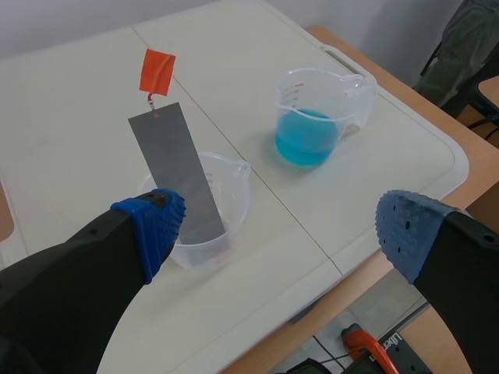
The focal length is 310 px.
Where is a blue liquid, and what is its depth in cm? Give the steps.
Location: (306, 140)
Edges: (276, 132), (334, 148)
Span in pixels = √((334 − 276)² + (148 − 132)²) = 60 px
Real span ≈ 7.2 cm
Depth = focal length × real span ÷ span in pixels = 310 × 7.2 ÷ 60 = 37.2 cm
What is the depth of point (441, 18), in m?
1.241
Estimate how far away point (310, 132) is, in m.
0.330
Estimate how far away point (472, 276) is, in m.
0.078
